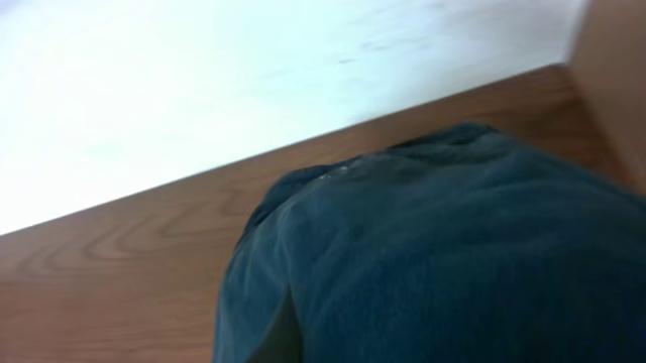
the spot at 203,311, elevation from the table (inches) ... 0.0
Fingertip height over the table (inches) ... 13.4
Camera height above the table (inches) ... 17.0
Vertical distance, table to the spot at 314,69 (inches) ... 5.4
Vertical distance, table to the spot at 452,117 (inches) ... 0.0
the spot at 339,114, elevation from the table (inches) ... 1.4
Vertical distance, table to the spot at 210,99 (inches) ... 6.0
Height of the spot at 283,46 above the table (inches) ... 7.4
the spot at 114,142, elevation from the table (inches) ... 5.7
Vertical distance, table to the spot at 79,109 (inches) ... 8.7
